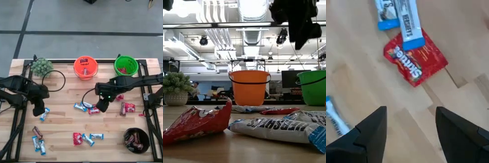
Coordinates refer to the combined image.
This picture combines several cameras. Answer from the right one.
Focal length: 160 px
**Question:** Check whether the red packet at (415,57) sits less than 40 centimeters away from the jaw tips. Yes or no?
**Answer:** Yes.

